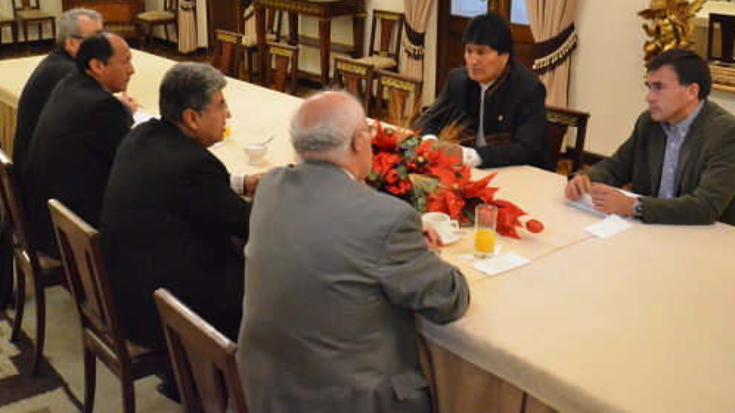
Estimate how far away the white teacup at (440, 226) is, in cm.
225.6
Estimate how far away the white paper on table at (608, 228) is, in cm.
229.1
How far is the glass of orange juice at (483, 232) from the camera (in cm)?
209.0
